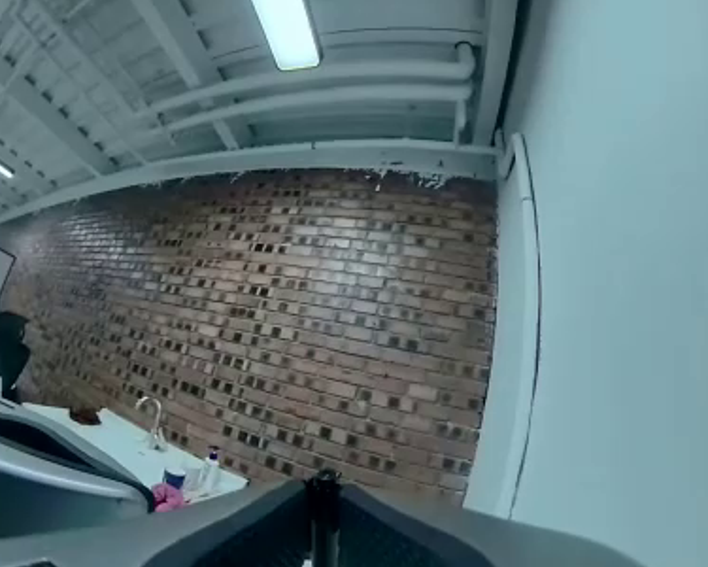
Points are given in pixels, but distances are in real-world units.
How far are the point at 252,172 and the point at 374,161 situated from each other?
2.439 feet

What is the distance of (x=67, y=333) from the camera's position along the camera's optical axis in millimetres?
1453

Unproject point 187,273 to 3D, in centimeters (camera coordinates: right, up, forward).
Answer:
(-90.7, 8.5, 143.7)

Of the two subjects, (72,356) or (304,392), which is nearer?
(304,392)

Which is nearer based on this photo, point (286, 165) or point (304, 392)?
point (304, 392)

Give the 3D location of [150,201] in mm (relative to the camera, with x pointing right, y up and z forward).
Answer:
(-1457, 660, 1812)

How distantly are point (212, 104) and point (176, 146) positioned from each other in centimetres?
68.7

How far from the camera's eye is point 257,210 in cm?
153.8

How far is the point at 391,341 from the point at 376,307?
0.160 metres

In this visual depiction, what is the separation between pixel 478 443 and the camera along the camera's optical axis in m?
0.889

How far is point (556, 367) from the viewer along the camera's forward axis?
542 millimetres

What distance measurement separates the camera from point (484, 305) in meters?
1.127

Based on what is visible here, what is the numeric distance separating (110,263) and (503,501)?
2437 millimetres

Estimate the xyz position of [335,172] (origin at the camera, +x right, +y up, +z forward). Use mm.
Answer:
(-98, 611, 1569)

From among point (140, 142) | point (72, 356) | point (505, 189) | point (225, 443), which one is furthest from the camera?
point (140, 142)

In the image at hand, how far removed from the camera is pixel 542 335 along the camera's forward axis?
648 mm

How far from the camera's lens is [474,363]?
1.028m

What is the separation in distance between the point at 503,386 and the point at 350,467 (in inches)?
24.38

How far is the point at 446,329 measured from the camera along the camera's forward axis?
110.3 cm

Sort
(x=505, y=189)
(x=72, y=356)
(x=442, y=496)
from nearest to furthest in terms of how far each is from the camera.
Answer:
1. (x=442, y=496)
2. (x=505, y=189)
3. (x=72, y=356)

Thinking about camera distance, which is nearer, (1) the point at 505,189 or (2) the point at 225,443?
(2) the point at 225,443

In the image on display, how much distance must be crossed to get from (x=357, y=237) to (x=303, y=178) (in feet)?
1.745

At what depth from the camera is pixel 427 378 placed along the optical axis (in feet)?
3.370
